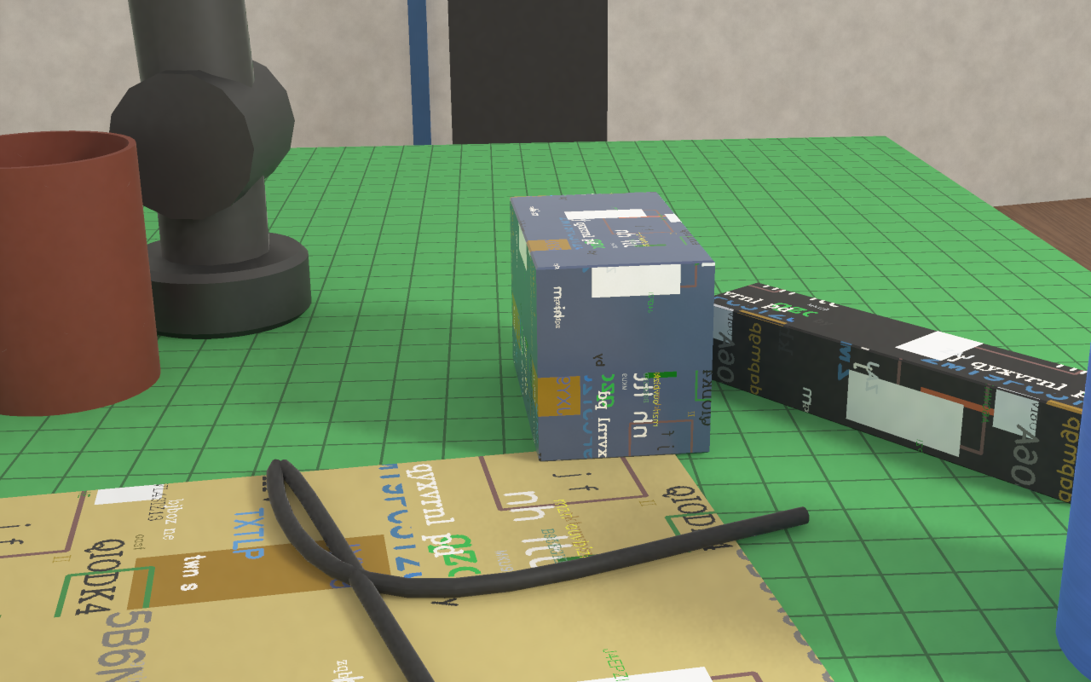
Input: Please compare point (1012, 447) and point (713, 378) and say which is nearer to the camera.
Output: point (1012, 447)
Input: Are the camera and the box near (611, 326) separated by more than 320 mm? (Y/N)
Output: Y
Input: Find which of point (987, 197) and point (547, 414) lies farther from the camera.
Output: point (987, 197)
Input: Please tell me whether point (718, 290) or point (66, 329) is farther from the camera.
Output: point (718, 290)
Input: In this picture, how far from the camera is point (735, 361)?
Output: 635 mm
Input: Using depth, how far is the box near (611, 326) from point (1012, 447)?
Output: 162 mm
